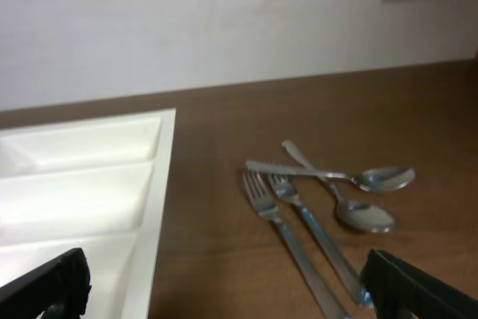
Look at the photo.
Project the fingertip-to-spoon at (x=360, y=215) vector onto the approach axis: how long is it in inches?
6.4
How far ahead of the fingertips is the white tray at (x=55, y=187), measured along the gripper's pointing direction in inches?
8.7
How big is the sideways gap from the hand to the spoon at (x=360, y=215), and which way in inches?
right 5.2
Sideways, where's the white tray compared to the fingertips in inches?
left 8.0
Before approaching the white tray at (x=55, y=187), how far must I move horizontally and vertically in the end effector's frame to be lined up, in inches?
left 8.0 and down 4.0
